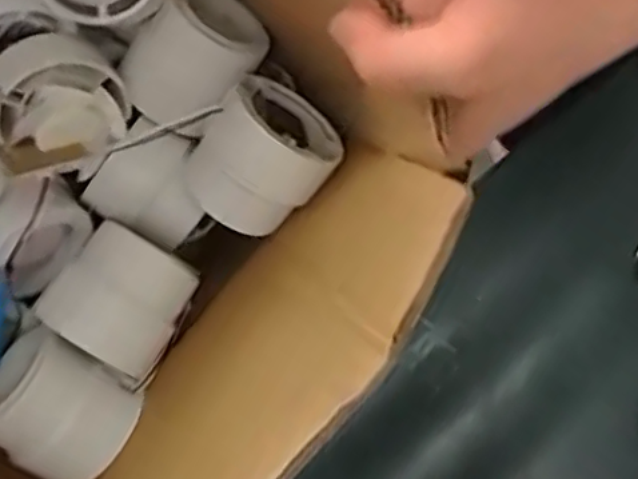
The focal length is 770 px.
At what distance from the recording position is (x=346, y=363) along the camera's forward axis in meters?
0.270

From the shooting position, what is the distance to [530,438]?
0.409 m

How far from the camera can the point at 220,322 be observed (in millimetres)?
336

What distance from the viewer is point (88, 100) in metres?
0.310

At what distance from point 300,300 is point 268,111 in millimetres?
82

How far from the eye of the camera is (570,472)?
39.8 centimetres

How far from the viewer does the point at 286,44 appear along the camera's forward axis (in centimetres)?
33.6

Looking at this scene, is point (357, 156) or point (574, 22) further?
point (357, 156)

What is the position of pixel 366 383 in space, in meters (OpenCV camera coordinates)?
(0.016, 0.049, 0.265)

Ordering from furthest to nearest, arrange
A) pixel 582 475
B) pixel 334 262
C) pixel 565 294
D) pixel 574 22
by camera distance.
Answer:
1. pixel 565 294
2. pixel 582 475
3. pixel 334 262
4. pixel 574 22

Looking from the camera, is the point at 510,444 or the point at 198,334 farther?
the point at 510,444

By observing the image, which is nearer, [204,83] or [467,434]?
[204,83]

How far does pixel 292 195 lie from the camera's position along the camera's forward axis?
0.322 m

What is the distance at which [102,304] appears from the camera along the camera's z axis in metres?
0.321

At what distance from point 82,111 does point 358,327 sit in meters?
0.141

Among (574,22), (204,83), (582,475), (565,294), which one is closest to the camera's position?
(574,22)

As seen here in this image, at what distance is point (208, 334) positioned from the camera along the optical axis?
0.337m

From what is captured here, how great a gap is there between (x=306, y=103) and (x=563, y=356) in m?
0.210

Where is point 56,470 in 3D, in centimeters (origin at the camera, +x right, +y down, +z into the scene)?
(-10.7, 9.4, 32.7)

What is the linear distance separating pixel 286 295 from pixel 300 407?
0.053 m

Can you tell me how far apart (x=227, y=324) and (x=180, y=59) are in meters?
0.114

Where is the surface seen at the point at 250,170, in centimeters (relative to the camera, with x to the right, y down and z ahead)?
(-2.8, -2.9, 31.8)

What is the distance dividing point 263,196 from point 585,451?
0.221m
